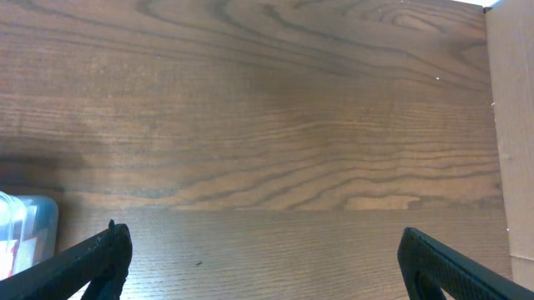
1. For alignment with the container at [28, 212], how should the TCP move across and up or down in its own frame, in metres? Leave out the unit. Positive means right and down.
(-0.215, 0.082)
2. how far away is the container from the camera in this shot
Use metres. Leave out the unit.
0.243
